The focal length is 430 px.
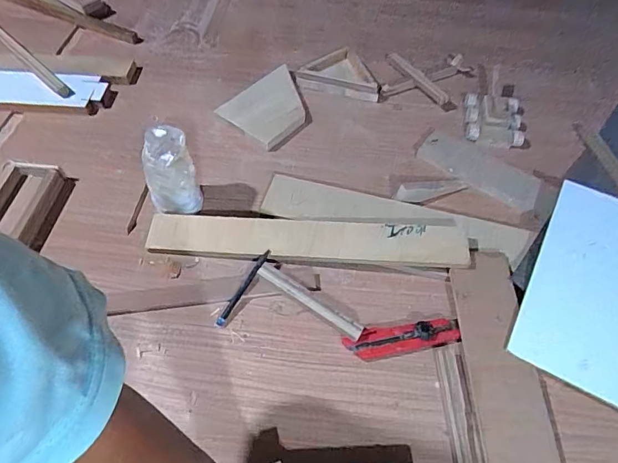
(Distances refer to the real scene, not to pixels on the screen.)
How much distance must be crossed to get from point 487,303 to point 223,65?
0.596 meters

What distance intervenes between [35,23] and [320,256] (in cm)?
76.5

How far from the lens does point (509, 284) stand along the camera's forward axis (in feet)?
1.666

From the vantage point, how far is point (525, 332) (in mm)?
474

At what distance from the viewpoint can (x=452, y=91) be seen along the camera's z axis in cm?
74.8

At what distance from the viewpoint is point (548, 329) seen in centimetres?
47.7

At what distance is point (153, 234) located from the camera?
0.549 meters

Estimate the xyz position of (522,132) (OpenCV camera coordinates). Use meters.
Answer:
(0.340, -0.157, 0.681)

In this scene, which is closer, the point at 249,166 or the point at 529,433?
the point at 529,433

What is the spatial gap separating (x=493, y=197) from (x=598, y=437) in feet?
1.029

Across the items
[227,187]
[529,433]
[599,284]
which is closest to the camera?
[529,433]

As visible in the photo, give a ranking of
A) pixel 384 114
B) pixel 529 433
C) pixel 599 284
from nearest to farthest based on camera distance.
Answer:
pixel 529 433 → pixel 599 284 → pixel 384 114

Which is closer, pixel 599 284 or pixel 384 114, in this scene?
pixel 599 284

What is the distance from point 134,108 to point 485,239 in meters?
0.567

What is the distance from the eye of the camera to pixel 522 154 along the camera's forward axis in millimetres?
665

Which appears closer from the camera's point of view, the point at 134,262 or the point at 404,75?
the point at 134,262

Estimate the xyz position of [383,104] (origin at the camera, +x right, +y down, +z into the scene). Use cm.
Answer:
(12.8, -21.7, 73.4)

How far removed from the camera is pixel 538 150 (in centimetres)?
67.0

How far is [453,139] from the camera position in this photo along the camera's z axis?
0.673 meters

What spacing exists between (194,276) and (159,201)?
0.109 meters

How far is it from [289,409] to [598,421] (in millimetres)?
322

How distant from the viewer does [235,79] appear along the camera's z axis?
2.462 ft

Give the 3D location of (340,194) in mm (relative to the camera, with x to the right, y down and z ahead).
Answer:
(43, -51, 594)
